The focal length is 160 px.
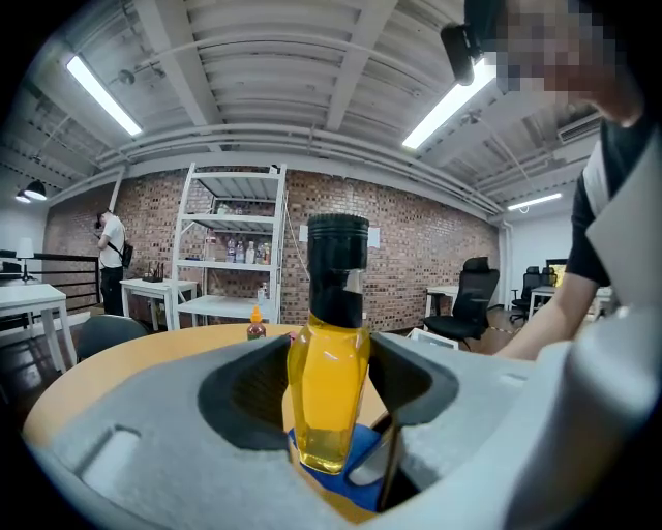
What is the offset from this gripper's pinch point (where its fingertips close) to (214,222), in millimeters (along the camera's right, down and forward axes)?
(-1171, -449, 1217)

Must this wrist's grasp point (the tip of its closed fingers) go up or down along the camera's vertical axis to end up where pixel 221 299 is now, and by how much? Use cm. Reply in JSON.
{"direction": "down", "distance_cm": 37.9}

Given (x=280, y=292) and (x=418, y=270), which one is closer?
(x=280, y=292)

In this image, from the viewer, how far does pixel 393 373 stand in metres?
0.071

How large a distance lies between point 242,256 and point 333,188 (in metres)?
1.530

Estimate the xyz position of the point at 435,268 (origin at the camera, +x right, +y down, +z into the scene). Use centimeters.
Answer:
(191.0, 13.0, 253.0)

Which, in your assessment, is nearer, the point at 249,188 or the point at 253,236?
the point at 249,188

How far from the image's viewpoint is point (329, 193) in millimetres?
2093

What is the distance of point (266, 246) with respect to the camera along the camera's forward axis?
4.674ft

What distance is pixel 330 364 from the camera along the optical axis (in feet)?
0.242

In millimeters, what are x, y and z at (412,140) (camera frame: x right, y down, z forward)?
(861, -1289, 1299)

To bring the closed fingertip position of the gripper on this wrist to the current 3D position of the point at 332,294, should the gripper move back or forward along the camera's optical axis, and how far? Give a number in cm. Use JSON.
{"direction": "back", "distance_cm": 3.5}

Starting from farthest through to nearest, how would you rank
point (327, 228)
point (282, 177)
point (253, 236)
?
point (253, 236), point (282, 177), point (327, 228)

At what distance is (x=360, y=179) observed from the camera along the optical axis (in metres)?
2.217

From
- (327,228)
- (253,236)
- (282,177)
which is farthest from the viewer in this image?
(253,236)

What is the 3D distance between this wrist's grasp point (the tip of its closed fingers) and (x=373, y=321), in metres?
2.353

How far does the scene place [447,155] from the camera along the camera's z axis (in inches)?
67.66

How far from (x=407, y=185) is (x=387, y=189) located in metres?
0.447

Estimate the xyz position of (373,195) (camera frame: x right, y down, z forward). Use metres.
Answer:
(0.666, -1.033, 2.271)

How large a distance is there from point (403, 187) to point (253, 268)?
2600 mm

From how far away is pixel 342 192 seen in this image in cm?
214.5

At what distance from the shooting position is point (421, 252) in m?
2.458

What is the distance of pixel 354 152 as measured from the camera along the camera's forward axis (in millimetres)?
1813

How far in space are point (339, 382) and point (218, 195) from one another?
233.9 cm

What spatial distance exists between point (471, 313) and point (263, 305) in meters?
2.105

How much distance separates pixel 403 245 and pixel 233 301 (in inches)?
98.30

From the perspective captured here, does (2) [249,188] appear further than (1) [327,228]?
Yes
